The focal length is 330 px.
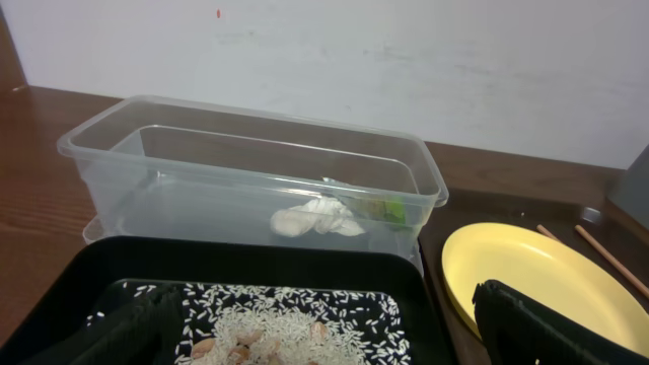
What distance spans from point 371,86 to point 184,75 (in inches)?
12.62

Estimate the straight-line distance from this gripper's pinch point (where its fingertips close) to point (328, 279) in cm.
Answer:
19.7

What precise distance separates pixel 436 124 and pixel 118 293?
52.9cm

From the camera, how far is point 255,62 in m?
0.55

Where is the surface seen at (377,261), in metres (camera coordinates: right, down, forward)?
(0.043, 0.066, 0.281)

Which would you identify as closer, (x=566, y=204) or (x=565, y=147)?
(x=566, y=204)

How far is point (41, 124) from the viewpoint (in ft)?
1.54

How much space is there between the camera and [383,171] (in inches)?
14.99

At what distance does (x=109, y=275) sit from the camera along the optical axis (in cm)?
25.8

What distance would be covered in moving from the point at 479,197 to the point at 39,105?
0.68 m

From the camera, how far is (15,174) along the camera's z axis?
0.37 m

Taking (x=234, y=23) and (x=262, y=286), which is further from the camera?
(x=234, y=23)

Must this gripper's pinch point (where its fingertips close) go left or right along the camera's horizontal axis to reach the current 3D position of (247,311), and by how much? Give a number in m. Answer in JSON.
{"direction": "left", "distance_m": 0.062}

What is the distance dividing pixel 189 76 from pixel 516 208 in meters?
0.55

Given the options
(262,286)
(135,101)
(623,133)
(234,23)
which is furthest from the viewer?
(623,133)

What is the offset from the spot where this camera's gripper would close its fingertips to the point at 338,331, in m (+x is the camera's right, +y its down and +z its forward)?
(0.010, 0.082, 0.161)

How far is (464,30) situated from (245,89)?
369mm

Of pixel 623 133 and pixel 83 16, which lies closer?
pixel 83 16

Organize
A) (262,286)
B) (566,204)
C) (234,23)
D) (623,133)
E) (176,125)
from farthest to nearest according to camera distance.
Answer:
(623,133)
(234,23)
(566,204)
(176,125)
(262,286)

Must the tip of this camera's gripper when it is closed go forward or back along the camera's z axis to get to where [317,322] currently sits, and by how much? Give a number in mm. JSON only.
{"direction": "forward", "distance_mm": 164}

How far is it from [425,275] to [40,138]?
520mm

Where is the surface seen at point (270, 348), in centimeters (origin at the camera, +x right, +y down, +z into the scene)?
(-4.1, 11.8, 23.5)

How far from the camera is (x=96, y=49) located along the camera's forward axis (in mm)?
541

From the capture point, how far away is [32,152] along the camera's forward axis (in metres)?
0.41

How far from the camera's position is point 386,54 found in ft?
1.75

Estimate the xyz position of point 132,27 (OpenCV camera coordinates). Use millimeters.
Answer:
(-313, -249, 523)

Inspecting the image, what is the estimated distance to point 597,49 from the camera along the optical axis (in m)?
0.52
